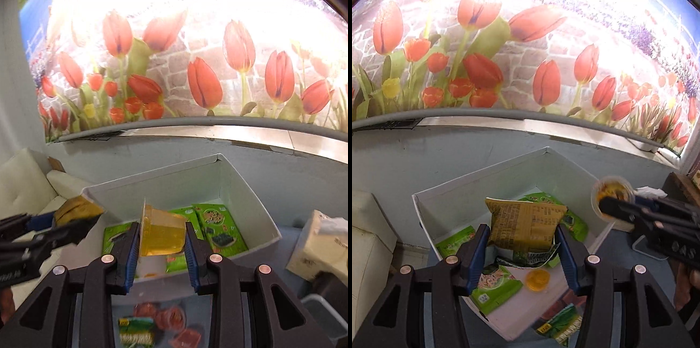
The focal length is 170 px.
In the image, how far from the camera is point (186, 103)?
1.019ft

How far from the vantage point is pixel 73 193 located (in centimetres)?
78.0

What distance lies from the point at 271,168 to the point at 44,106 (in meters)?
0.80

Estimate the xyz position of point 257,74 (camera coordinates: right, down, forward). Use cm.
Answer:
(14.8, -17.2, 22.1)

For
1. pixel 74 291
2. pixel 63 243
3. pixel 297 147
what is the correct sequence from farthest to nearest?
pixel 297 147 > pixel 63 243 > pixel 74 291

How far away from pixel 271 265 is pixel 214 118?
29.3 cm

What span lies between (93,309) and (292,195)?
1.361 ft

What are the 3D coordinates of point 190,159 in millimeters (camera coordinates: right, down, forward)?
(42, -37, 415)

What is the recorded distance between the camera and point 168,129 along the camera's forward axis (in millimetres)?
433

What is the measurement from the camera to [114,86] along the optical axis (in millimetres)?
338

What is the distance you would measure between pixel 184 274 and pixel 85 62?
491 millimetres

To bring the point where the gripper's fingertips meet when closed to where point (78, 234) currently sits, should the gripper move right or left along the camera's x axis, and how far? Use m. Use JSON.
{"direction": "left", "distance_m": 0.078}

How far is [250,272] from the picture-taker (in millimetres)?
70

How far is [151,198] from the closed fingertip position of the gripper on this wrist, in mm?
216

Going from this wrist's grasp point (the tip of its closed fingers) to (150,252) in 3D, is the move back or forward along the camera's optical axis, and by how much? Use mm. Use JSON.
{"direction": "back", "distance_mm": 24}

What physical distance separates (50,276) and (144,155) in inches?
17.76

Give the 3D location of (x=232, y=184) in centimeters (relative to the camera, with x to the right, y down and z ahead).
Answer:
(10.6, 1.9, 28.7)

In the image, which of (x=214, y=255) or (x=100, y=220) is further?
(x=100, y=220)

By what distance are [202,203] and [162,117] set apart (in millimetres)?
213

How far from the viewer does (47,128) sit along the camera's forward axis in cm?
55.3

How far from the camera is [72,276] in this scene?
0.06 m

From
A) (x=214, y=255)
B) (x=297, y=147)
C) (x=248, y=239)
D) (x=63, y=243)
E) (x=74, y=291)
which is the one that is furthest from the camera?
(x=297, y=147)

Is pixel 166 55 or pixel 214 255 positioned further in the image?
pixel 166 55

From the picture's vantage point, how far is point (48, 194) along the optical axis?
0.95m

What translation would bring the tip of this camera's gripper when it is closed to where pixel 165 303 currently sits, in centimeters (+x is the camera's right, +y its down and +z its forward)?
(0.2, 16.3, 7.8)

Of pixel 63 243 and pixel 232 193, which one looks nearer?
pixel 63 243

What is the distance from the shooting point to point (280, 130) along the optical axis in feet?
1.11
